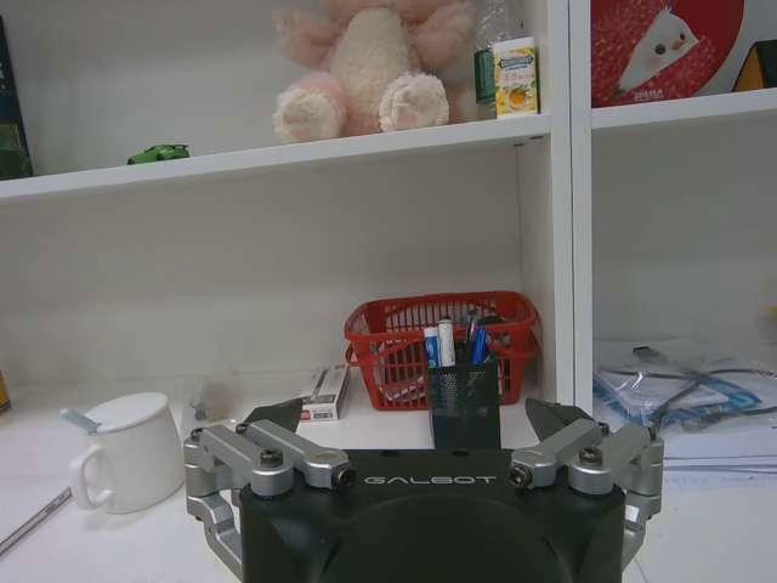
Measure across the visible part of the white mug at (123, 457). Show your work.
Real size ≈ 11.7 cm
Edge pixels: (109, 401), (136, 510)
Apparent size = √((136 - 109)² + (510 - 401)²) = 112 px
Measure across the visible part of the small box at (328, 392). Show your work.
Real size ≈ 5.8 cm
Edge pixels: (304, 391), (345, 393)
Apparent size = √((345 - 304)² + (393 - 391)²) = 41 px
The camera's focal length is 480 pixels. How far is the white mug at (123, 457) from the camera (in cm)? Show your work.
Distance from the camera = focal length × real size / apparent size = 480 × 11.7 / 112 = 50.1 cm
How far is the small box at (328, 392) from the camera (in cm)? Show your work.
Distance from the camera = focal length × real size / apparent size = 480 × 5.8 / 41 = 67.9 cm
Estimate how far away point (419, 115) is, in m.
0.491
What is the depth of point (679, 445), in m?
0.474
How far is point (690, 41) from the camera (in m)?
0.564
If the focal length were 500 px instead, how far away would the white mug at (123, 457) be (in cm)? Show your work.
Distance from the camera = focal length × real size / apparent size = 500 × 11.7 / 112 = 52.2 cm
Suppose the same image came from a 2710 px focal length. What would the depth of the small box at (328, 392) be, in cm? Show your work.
Distance from the camera = focal length × real size / apparent size = 2710 × 5.8 / 41 = 383.4 cm
